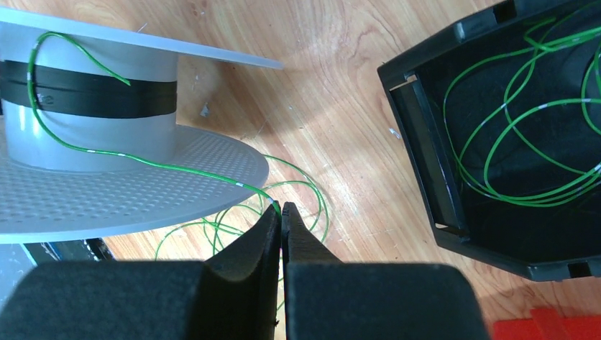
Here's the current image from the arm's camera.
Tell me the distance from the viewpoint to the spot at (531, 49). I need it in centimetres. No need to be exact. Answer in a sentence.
The range from the camera to the spot at (531, 49) is 17cm.
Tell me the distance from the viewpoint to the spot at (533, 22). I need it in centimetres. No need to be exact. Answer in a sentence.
The range from the camera to the spot at (533, 22) is 14cm.
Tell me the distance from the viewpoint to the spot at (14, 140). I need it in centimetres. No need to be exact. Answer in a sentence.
The range from the camera to the spot at (14, 140) is 14cm.
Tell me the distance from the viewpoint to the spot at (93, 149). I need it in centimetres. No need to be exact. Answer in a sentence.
The range from the camera to the spot at (93, 149) is 14cm.
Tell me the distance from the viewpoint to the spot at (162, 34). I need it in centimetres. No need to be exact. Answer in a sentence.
The range from the camera to the spot at (162, 34) is 26cm.
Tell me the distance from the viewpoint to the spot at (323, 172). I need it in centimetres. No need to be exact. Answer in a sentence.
The range from the camera to the spot at (323, 172) is 25cm.
